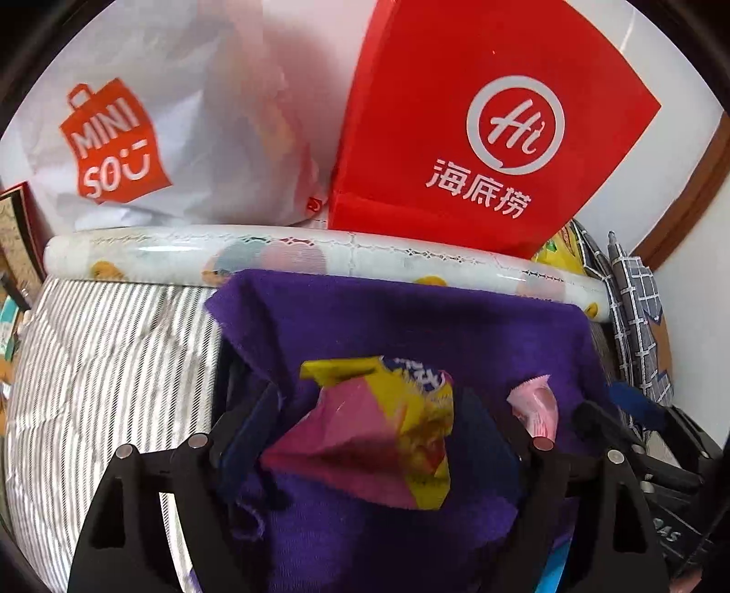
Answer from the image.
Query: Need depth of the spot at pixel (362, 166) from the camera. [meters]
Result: About 0.187 m.
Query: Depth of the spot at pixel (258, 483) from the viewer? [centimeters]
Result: About 11.7 cm.
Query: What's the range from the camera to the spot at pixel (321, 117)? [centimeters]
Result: About 23.3 cm.
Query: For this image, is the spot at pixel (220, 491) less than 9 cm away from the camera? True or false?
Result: True.
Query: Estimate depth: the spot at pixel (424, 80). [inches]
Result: About 5.1 in.
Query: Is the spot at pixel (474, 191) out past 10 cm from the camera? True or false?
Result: True.
